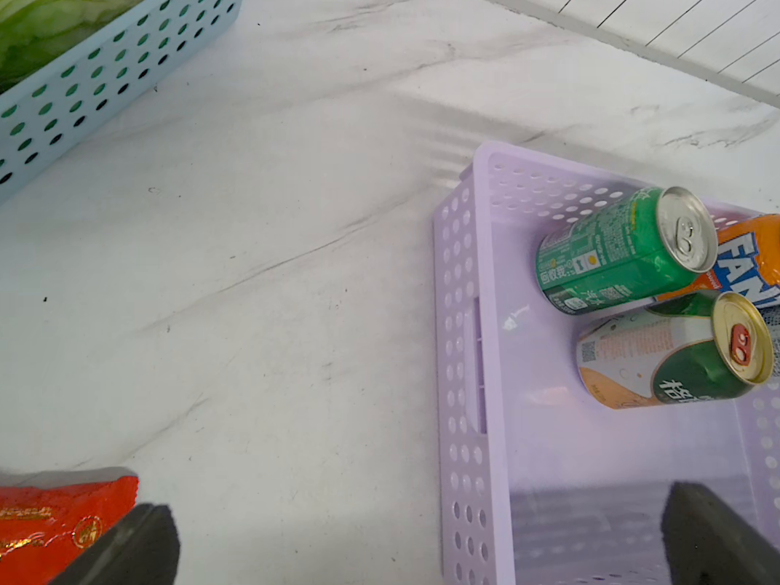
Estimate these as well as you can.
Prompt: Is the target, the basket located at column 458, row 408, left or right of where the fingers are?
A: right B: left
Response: A

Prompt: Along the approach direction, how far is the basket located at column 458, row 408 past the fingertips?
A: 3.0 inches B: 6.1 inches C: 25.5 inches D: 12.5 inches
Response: B

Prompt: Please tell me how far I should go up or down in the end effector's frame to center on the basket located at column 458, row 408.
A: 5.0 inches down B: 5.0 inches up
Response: A

